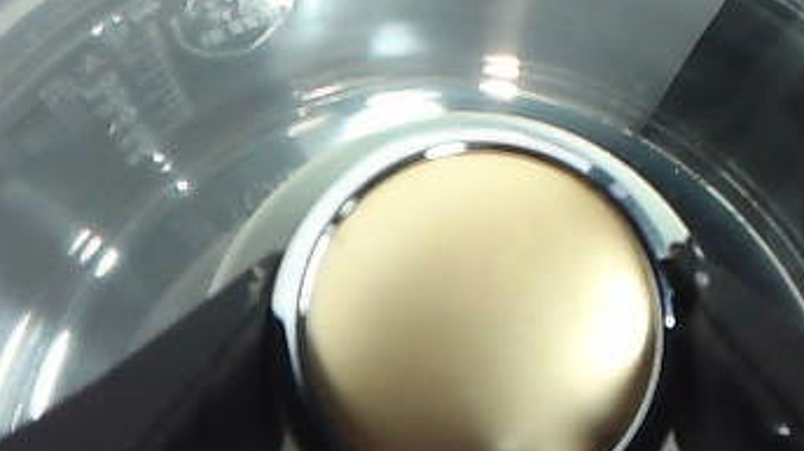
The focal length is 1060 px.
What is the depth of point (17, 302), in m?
0.20
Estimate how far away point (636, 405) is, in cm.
11.1
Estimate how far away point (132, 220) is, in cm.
22.3
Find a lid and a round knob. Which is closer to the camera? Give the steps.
Lid: at (125, 85), depth ≈ 21.1 cm
Round knob: at (484, 318), depth ≈ 11.4 cm
Compare the depths: 11.4 < 21.1
Closer: round knob
